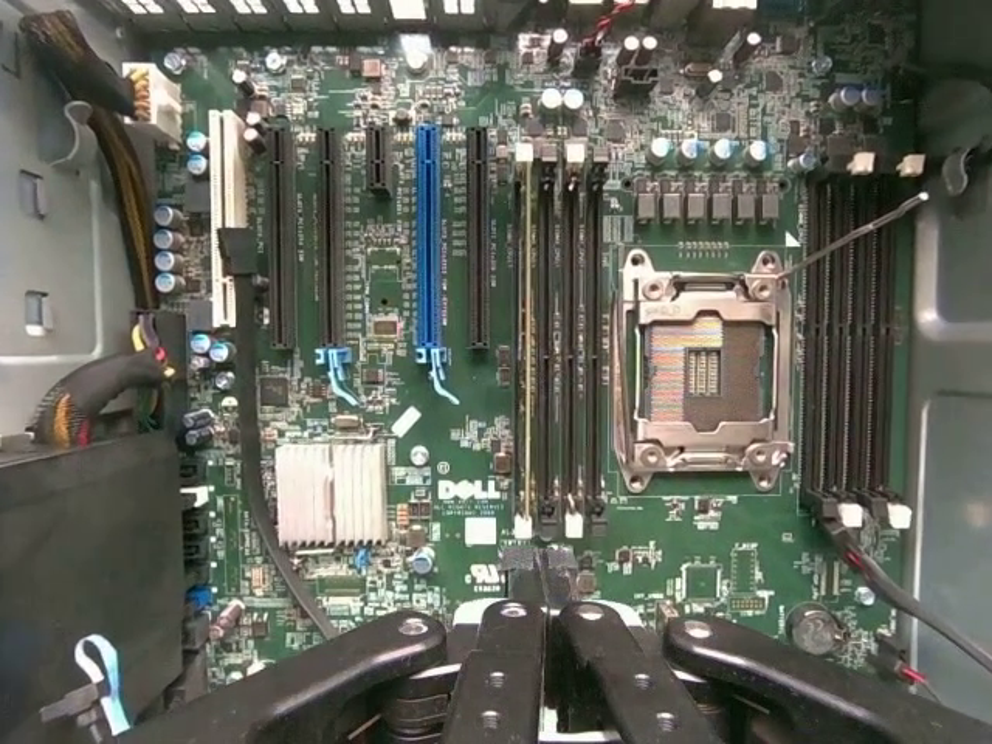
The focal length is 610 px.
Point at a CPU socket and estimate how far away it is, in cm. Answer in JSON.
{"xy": [701, 363], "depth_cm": 25.9}
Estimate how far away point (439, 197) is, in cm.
25.6
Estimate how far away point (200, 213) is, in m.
0.254
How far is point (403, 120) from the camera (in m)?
0.253
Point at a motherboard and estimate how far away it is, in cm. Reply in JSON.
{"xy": [543, 334], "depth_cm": 25.8}
